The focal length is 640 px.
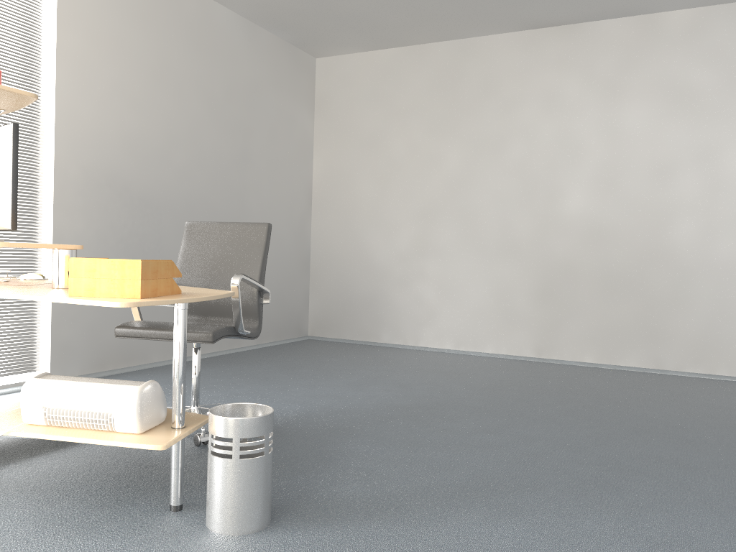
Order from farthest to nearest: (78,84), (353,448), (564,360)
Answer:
(564,360) → (78,84) → (353,448)

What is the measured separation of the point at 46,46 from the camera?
13.4ft

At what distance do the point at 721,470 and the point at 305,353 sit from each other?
12.0 feet

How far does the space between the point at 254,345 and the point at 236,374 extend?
52.5 inches

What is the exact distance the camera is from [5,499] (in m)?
2.21

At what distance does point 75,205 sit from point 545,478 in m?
3.36

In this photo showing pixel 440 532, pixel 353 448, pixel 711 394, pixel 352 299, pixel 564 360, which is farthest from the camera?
pixel 352 299

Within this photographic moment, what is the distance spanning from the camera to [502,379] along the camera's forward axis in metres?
4.81

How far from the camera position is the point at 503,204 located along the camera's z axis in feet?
19.3

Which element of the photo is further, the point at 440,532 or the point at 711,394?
the point at 711,394

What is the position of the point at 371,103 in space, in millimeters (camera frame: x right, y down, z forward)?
(33, -1753, 6490)

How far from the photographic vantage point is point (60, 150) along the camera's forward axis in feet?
13.4

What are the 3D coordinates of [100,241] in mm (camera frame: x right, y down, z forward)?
(-1843, -241, 4400)

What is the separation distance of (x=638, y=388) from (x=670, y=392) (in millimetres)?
210

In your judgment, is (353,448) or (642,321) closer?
(353,448)

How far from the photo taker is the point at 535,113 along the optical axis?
5.75 m

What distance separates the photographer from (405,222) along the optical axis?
6.33 metres

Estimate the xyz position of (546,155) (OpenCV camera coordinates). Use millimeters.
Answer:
(1599, -1078, 5706)

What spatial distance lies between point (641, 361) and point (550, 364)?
2.42ft

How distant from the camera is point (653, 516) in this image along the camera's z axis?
2236mm

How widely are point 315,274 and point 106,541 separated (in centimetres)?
497

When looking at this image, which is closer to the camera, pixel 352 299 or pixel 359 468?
pixel 359 468

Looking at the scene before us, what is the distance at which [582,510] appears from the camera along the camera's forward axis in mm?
2268
